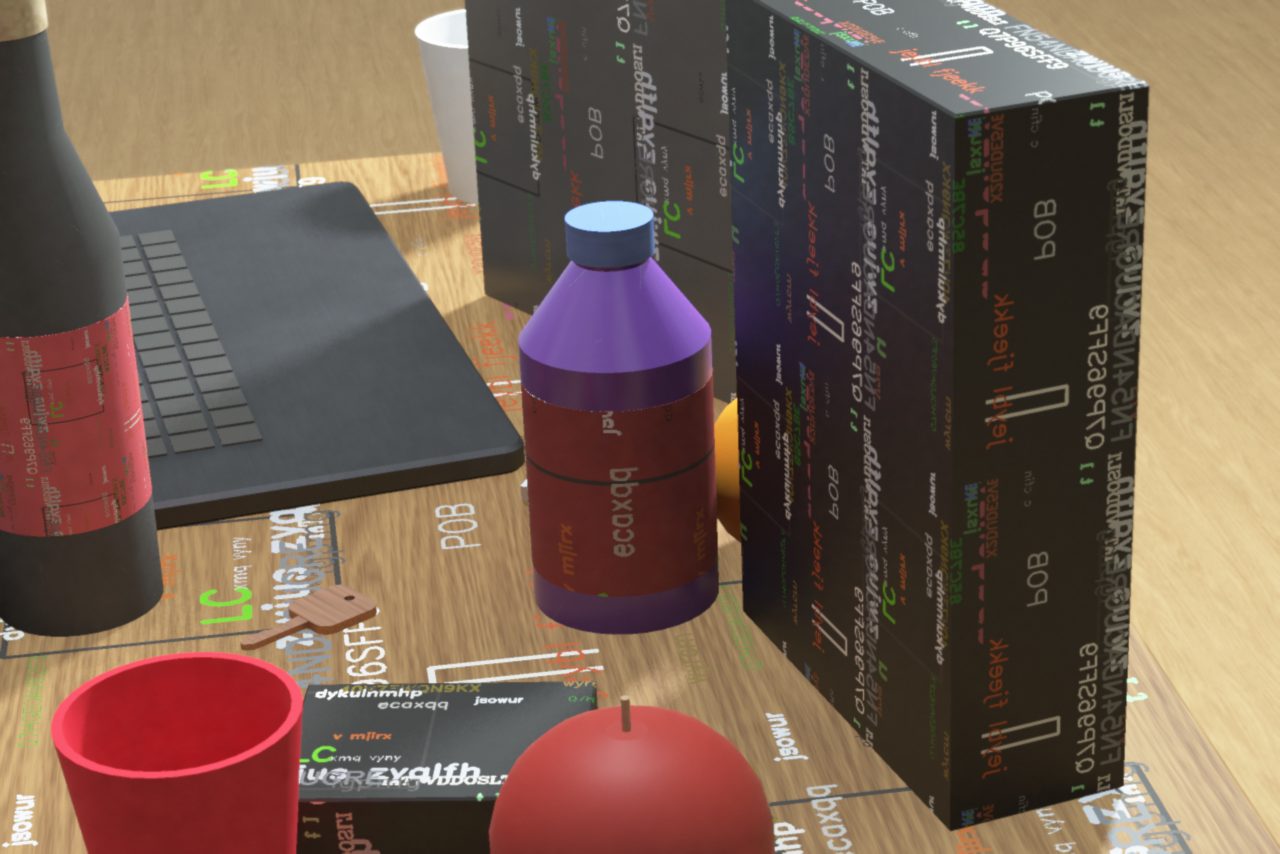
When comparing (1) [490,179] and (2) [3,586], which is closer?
(2) [3,586]

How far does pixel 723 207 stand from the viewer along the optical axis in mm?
1105

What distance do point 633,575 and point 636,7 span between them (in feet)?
0.896

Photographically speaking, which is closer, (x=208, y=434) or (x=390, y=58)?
(x=208, y=434)

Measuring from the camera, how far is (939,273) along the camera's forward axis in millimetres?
772

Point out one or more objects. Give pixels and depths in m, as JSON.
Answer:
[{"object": "key", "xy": [319, 615], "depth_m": 0.977}]

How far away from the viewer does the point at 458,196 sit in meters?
1.390

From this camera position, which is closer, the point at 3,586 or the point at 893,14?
the point at 893,14

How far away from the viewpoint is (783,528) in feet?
3.021

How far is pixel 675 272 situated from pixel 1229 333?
1990 millimetres

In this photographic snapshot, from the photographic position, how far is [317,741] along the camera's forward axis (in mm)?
847

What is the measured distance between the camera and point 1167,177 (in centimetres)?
350.9

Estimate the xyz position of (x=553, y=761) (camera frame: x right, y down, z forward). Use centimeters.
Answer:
(-2.4, 9.2, 75.2)

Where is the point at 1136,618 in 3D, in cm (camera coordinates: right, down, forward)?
(44.1, 17.0, 243.8)

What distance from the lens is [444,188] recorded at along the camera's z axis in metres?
1.408

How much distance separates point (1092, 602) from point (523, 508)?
29.6 cm

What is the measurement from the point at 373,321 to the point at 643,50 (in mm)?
185

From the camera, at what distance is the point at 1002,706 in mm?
827
